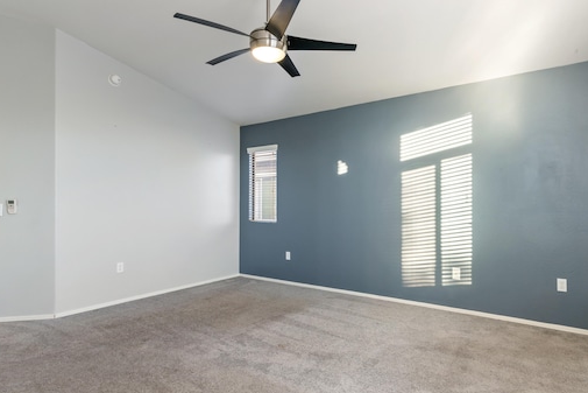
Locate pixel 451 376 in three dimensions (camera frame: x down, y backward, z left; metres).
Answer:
(1.22, -2.19, -1.07)

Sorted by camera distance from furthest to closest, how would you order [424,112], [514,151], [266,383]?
[424,112] > [514,151] > [266,383]

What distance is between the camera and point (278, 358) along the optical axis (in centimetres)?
256

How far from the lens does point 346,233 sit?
4.42 metres

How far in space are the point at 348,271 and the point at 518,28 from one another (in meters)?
3.13

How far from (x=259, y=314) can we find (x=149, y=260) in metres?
1.78

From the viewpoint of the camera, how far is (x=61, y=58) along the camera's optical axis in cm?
380

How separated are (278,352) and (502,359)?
5.58 feet

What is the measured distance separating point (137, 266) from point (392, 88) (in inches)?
149

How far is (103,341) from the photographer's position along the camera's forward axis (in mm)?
3010

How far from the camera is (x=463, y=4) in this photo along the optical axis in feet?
7.89

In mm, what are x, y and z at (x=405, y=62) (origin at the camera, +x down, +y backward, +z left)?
(-1317, -3270, -1110)

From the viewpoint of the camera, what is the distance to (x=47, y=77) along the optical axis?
12.2 ft

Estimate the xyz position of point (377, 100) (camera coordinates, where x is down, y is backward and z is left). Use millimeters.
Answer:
(-1185, -4152, -1056)

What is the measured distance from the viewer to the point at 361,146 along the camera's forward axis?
4.30 m

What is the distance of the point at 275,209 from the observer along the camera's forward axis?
5.25 meters

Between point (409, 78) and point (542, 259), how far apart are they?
2.24 metres

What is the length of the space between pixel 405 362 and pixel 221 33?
3241mm

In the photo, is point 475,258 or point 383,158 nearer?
point 475,258

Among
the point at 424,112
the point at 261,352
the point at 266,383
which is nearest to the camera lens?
the point at 266,383

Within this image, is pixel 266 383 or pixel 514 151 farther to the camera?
pixel 514 151

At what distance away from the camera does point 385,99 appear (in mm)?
4082

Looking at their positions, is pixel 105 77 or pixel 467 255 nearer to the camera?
pixel 467 255
